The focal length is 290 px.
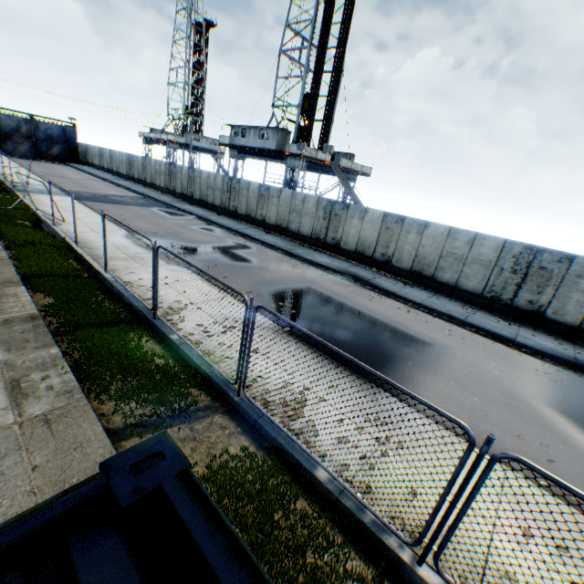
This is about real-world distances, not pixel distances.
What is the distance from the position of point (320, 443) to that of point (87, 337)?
19.0 feet

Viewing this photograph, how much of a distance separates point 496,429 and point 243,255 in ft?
43.6

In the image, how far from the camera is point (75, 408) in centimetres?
500

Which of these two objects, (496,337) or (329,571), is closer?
(329,571)

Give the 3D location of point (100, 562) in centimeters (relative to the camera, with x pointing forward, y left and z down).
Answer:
(104, 68, 96)

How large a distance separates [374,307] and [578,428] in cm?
696

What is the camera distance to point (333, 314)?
36.3ft

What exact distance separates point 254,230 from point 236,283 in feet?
37.1

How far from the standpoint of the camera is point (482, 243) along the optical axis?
554 inches

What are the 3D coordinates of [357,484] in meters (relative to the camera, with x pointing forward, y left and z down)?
(4.62, -1.03, 3.05)

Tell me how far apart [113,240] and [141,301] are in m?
7.42

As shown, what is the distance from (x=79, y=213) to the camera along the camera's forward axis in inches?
703

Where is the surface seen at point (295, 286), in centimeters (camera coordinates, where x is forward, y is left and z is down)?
(1310, -14, -23)

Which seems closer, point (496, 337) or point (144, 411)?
point (144, 411)

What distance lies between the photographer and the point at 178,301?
9.17 metres

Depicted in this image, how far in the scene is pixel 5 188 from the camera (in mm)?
21344

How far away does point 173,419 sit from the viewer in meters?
5.31

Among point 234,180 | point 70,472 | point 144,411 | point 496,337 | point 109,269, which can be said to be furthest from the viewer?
point 234,180

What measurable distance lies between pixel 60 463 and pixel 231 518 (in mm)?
2543

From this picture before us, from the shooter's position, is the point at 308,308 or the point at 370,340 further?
the point at 308,308

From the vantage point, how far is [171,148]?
4788 centimetres

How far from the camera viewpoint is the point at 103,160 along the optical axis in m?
44.8

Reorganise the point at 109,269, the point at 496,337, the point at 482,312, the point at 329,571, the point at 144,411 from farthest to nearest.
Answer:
1. the point at 482,312
2. the point at 496,337
3. the point at 109,269
4. the point at 144,411
5. the point at 329,571
